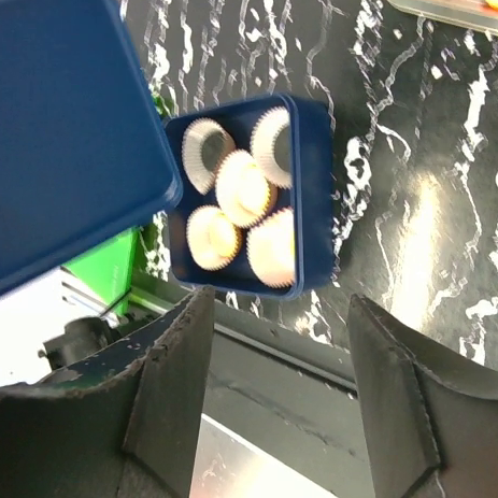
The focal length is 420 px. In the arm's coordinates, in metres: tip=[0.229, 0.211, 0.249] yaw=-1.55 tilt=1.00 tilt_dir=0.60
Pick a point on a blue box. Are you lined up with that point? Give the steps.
Blue box: pixel (310, 197)
Going straight down, the gripper lands at: (475, 246)
Offset right in the picture ~ -0.128 m
Offset up in the picture ~ 0.039 m
Picture right, in the arm's axes = (cos(yaw), sin(yaw)) = (cos(-1.55), sin(-1.55)) = (0.021, -1.000)
Picture up, in the arm's axes = (-sin(yaw), cos(yaw)) = (1.000, 0.021)
Move = offset right * picture right + offset up * picture up = -0.128 * (0.021, -1.000) + 0.039 * (1.000, 0.021) = (0.036, 0.129) m
Goal = tip + move = (0.229, 0.211) + (0.036, 0.129) = (0.265, 0.340) m
Length of the move = sqrt(0.036**2 + 0.129**2) = 0.134 m
Lined up (within 0.02 m)? 0.134 >= 0.02, so no
